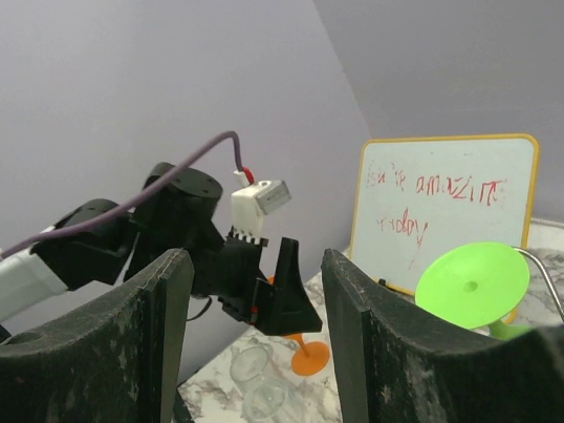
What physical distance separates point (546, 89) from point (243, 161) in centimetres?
55.0

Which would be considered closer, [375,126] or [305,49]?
[305,49]

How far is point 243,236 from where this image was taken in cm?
44.3

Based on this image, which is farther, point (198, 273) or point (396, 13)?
point (396, 13)

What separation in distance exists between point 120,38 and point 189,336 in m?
0.602

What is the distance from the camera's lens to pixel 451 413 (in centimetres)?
5.0

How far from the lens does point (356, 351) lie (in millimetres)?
88

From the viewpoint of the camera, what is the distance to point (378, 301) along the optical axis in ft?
0.306

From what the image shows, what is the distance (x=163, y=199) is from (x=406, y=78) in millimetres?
650

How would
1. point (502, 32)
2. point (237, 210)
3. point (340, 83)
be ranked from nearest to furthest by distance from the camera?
point (237, 210) → point (502, 32) → point (340, 83)

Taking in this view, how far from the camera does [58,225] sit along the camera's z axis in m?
0.384

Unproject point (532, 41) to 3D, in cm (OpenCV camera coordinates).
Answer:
(37.1, -25.2, 60.9)

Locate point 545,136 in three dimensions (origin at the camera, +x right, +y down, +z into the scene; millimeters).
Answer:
(438, -124, 686)

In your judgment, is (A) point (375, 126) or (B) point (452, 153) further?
(A) point (375, 126)

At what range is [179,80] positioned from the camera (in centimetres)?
77.6

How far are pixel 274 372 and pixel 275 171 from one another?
437 millimetres

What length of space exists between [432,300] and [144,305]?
23.5 centimetres

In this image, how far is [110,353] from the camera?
75 millimetres

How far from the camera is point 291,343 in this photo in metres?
0.798

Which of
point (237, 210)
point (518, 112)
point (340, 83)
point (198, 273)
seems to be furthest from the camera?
point (340, 83)

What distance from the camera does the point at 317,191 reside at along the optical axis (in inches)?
38.73

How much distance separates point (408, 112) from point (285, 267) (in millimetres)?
613

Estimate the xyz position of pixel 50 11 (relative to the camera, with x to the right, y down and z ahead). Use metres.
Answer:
(-0.379, -0.328, 0.651)
